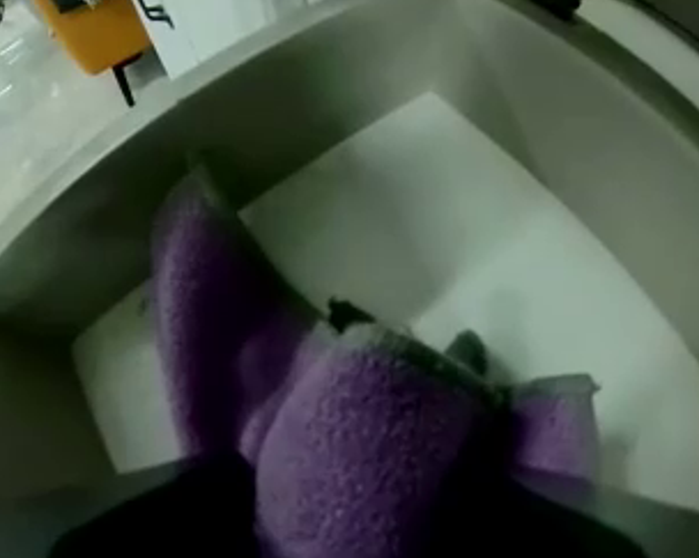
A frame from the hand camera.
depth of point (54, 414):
9.7 centimetres
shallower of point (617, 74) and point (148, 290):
point (617, 74)
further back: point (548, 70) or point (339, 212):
point (339, 212)
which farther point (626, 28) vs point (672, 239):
point (626, 28)
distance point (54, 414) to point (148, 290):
5.9 centimetres
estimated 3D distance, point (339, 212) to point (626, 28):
59.3 centimetres
